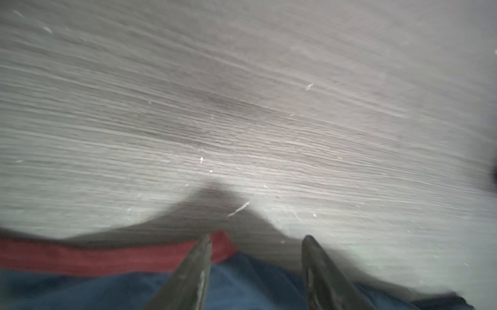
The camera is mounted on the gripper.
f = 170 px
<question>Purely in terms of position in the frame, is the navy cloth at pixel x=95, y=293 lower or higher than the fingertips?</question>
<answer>lower</answer>
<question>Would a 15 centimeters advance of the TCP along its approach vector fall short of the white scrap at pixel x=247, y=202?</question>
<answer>no</answer>
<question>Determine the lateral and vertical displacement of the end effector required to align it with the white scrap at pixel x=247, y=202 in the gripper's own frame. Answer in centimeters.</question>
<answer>left by 0.3; down by 2.8</answer>
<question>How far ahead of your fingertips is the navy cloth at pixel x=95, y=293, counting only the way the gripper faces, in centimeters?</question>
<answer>1.0</answer>
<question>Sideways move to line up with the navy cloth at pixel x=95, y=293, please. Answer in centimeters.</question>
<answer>left by 11.5</answer>
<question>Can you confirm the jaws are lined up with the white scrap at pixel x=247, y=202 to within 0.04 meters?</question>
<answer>yes</answer>
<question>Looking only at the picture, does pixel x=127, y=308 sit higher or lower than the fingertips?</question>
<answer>lower</answer>
